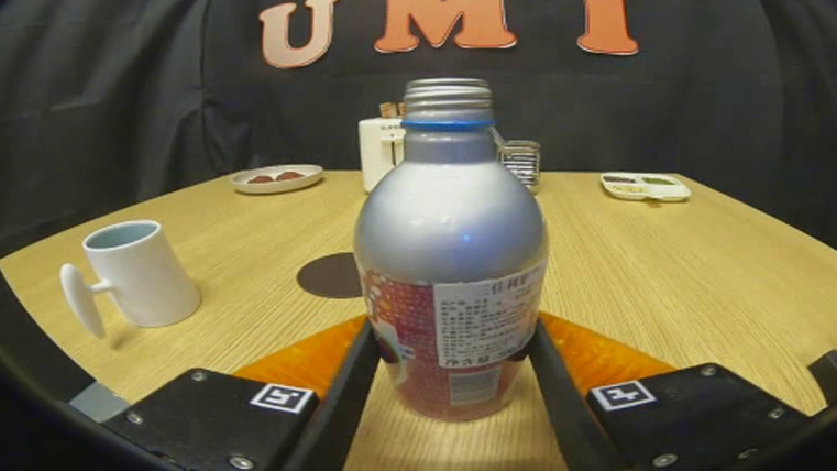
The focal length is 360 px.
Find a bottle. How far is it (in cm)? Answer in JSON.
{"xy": [450, 269], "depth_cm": 9.7}
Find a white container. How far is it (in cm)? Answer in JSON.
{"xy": [378, 153], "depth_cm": 66.7}
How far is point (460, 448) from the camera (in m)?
0.124
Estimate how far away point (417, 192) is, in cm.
10.4
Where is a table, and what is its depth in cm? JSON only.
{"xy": [719, 281], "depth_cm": 26.1}
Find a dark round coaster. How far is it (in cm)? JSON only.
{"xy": [329, 275], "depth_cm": 33.8}
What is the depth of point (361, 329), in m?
0.133
